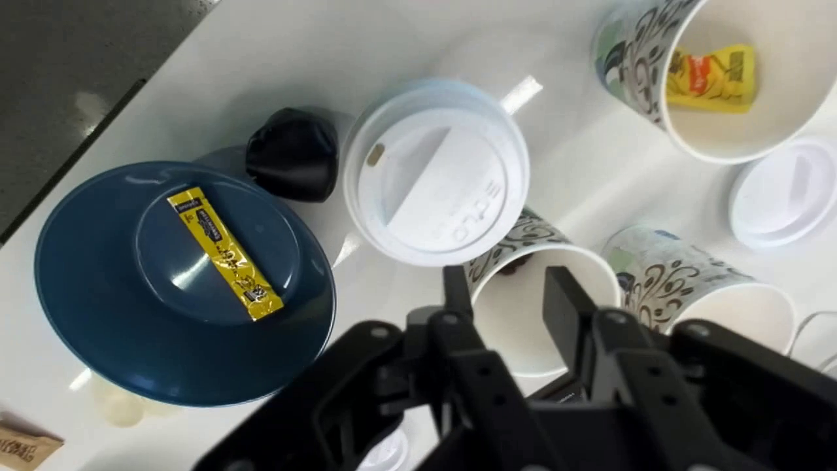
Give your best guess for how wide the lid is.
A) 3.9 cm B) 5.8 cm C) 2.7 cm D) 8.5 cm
D)
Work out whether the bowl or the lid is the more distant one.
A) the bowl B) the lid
A)
